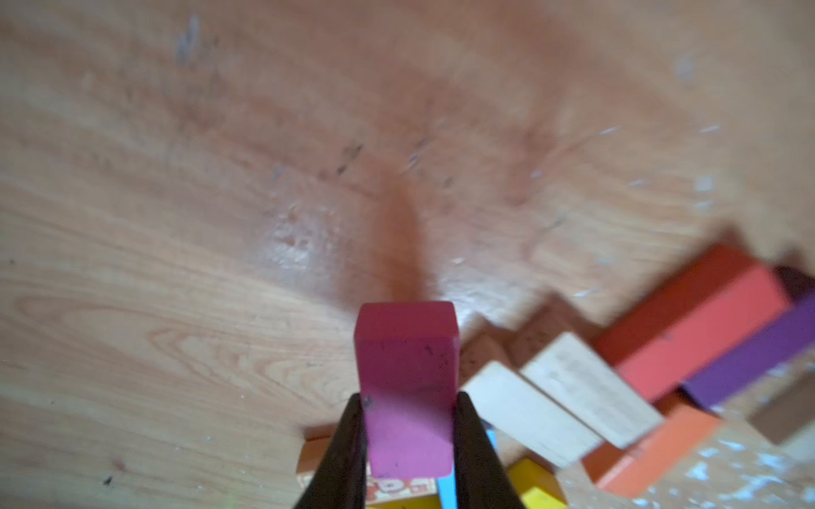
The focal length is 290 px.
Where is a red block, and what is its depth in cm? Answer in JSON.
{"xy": [726, 295], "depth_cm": 10.6}
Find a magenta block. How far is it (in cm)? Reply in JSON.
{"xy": [406, 334], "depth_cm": 7.6}
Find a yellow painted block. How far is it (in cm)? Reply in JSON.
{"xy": [536, 483], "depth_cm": 14.6}
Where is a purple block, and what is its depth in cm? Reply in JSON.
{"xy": [709, 391], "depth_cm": 12.5}
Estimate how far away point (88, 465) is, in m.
0.135
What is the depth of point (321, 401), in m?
0.129
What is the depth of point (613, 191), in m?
0.102
